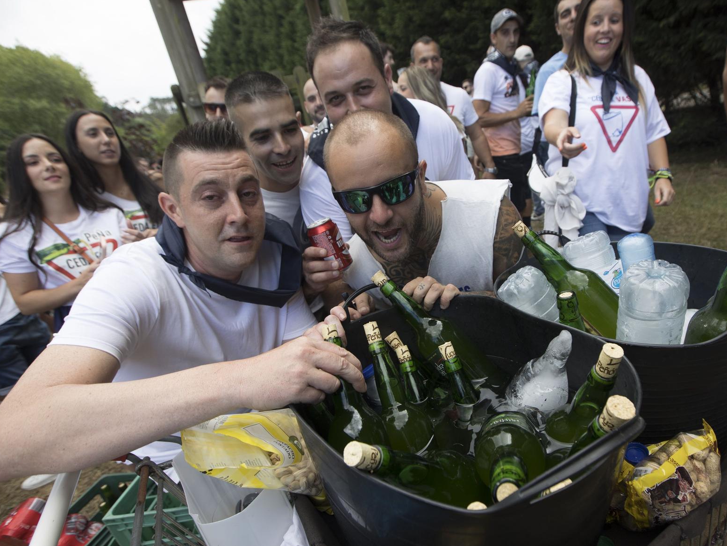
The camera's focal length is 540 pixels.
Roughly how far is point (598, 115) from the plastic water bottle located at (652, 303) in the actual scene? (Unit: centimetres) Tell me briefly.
Somewhere around 118 cm.

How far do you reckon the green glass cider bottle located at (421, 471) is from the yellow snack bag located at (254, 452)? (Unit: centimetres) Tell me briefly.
Looks like 24 cm.

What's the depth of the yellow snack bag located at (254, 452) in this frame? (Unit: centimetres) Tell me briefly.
Looks like 77 cm.

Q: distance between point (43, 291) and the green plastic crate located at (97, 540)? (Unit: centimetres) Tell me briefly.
Roughly 95 cm in a straight line.

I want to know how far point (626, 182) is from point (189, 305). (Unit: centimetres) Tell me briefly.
Around 139 cm, point to point.

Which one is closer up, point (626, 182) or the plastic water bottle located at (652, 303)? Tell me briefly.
The plastic water bottle located at (652, 303), I think.

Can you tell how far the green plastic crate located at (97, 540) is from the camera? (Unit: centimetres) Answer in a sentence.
The depth is 143 cm.

